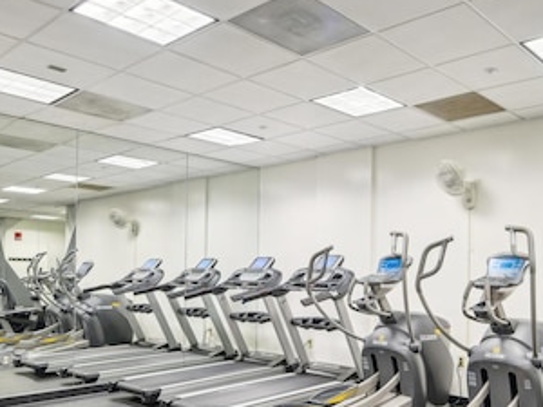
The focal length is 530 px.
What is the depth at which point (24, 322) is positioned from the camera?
26.7ft

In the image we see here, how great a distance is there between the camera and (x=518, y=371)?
354 centimetres

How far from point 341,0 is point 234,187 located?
537 centimetres

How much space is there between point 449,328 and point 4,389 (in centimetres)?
451

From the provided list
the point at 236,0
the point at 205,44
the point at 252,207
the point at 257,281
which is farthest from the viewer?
the point at 252,207

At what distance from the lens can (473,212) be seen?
551 cm

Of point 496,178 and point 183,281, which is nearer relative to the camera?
point 496,178

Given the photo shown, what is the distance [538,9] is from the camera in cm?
320

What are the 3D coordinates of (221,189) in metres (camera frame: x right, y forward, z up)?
(-0.69, 8.66, 0.18)

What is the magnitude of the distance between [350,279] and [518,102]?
2313 mm

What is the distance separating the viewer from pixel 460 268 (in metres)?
5.51

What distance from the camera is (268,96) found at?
5.22 meters

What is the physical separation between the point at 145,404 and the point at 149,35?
11.2ft

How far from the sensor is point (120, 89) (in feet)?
17.5

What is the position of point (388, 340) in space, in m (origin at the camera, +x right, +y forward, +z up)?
(1.04, 4.54, -1.23)

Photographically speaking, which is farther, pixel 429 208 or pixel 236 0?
pixel 429 208

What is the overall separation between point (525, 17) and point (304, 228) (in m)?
4.67

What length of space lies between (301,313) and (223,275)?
59.5 inches

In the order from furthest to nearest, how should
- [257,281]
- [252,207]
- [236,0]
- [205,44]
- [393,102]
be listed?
[252,207] > [257,281] > [393,102] > [205,44] > [236,0]

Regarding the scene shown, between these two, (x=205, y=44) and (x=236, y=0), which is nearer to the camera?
(x=236, y=0)

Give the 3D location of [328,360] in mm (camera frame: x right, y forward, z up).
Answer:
(745, 6757, -2060)

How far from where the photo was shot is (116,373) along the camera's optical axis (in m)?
6.15

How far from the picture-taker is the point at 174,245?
806cm
